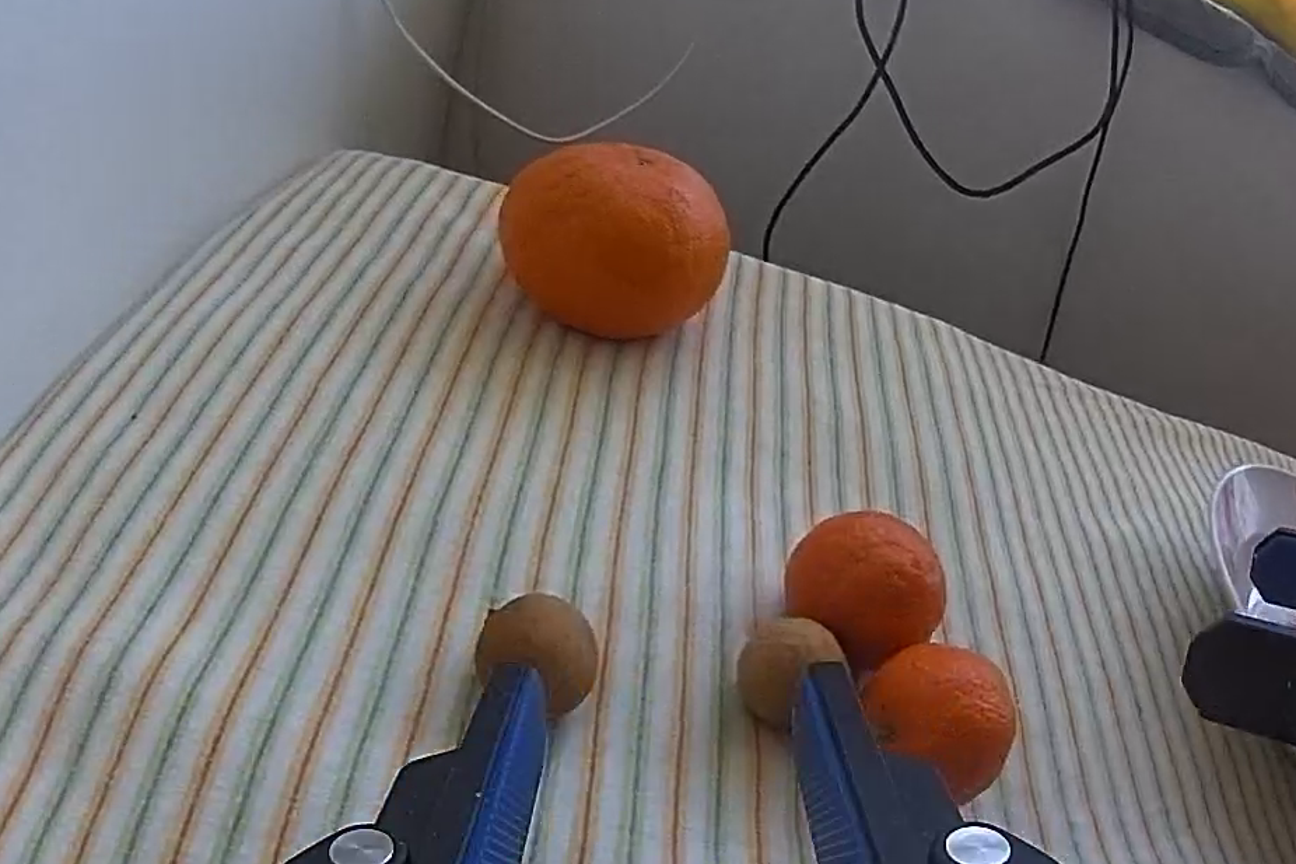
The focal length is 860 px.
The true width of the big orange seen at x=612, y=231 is 3 inches.
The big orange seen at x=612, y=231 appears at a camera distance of 10 inches.
